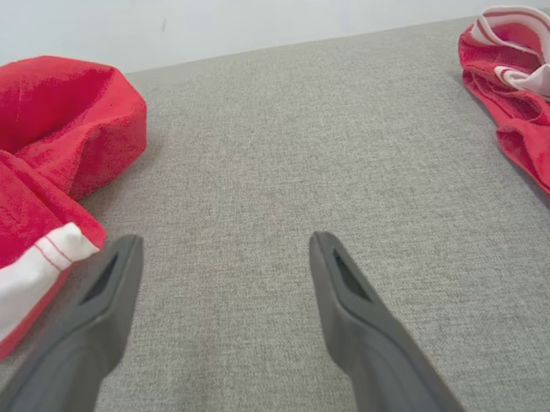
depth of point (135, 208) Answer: 22.2cm
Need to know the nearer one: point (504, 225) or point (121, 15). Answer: point (504, 225)
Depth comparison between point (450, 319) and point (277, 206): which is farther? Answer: point (277, 206)
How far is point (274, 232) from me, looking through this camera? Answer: 20.1cm
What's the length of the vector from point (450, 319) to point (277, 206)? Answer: 9.3cm
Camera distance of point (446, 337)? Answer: 15.8cm
